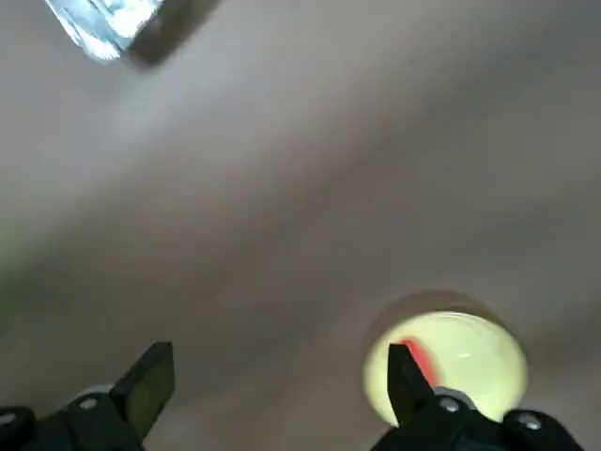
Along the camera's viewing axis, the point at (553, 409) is 47 centimetres out.
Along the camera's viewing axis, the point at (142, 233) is 44 centimetres out.
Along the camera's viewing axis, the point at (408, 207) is 41 centimetres out.
